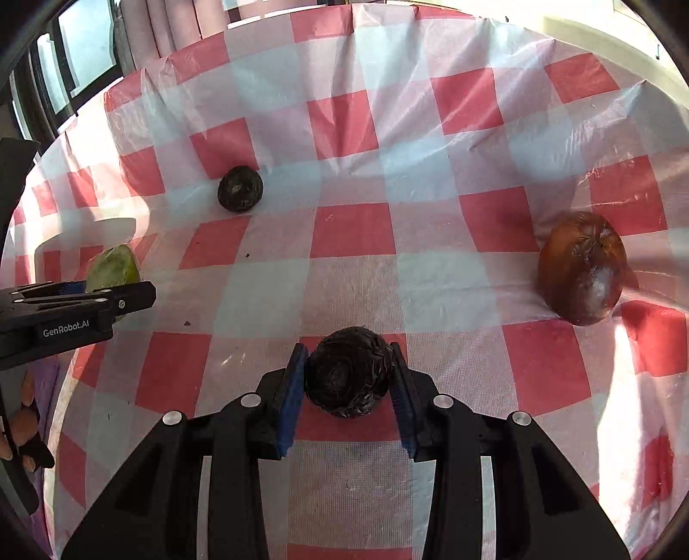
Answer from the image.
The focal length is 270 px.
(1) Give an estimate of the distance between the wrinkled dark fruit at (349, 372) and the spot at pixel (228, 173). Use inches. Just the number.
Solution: 8.2
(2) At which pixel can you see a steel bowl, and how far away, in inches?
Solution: Can't see any steel bowl
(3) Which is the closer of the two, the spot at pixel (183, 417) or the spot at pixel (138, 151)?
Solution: spot at pixel (183, 417)
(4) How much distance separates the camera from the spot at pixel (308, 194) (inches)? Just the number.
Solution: 8.7
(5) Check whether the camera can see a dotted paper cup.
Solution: No
